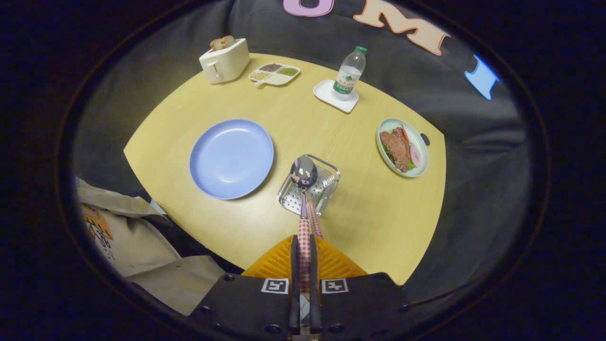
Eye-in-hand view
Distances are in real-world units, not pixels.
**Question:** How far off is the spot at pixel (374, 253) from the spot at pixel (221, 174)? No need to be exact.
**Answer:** approximately 431 millimetres

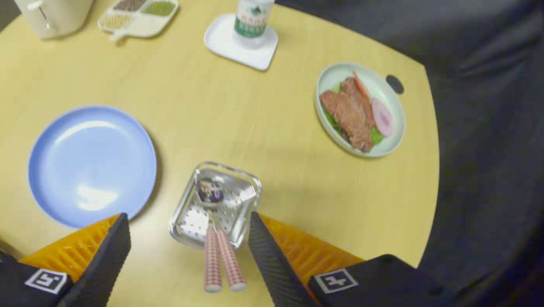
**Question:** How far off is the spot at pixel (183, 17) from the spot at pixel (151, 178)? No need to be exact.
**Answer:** approximately 405 millimetres

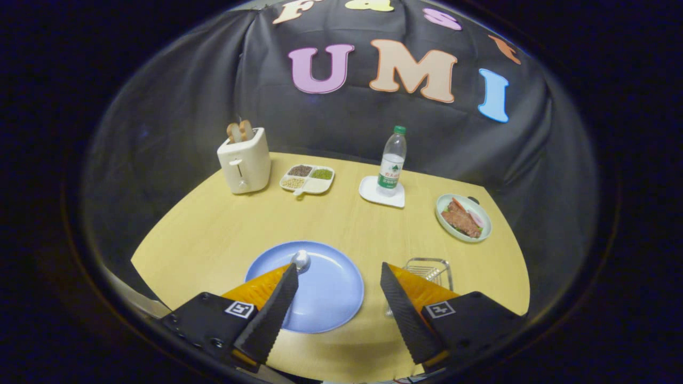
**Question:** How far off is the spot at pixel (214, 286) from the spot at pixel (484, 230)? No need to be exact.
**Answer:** approximately 722 millimetres

